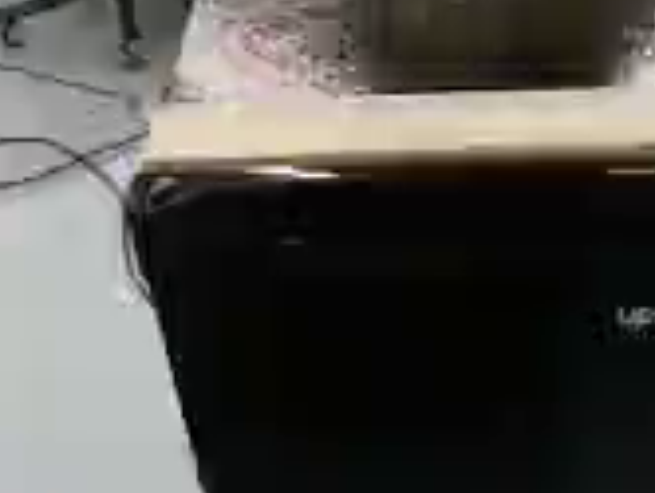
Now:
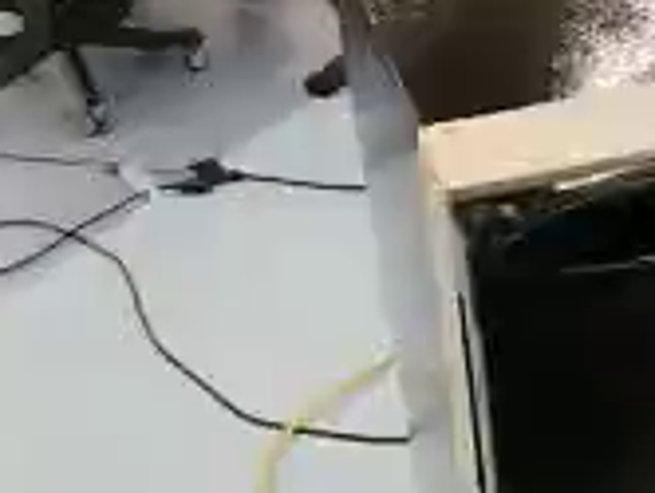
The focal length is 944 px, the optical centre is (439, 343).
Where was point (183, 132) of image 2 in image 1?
hidden
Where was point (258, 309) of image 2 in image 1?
hidden
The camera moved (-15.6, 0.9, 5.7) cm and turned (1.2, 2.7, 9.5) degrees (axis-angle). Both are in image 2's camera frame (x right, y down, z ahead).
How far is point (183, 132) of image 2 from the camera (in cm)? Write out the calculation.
Match in image 1: hidden, so can't triangulate
Depth by eye ≈ 220.3 cm
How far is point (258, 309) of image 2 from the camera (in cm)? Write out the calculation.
Match in image 1: hidden, so can't triangulate
Depth by eye ≈ 163.4 cm
